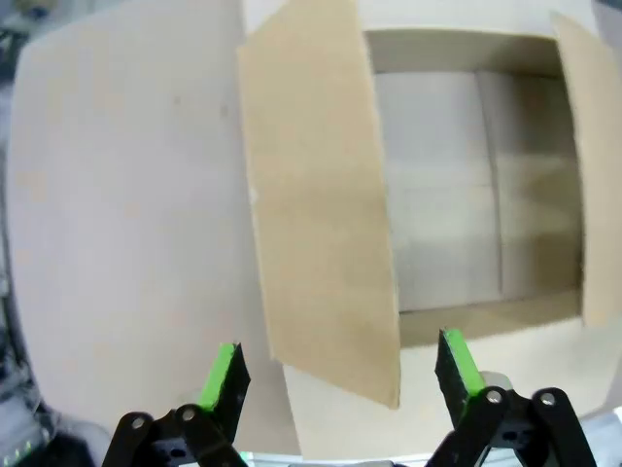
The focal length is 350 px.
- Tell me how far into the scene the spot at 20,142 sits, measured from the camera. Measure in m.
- About 0.380 m.
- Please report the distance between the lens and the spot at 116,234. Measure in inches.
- About 14.8 in.
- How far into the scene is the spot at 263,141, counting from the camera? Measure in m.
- About 0.232 m.
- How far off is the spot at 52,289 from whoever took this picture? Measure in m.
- About 0.390 m.
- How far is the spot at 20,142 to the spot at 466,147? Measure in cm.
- About 59.5 cm.
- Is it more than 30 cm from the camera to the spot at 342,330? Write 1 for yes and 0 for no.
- 0
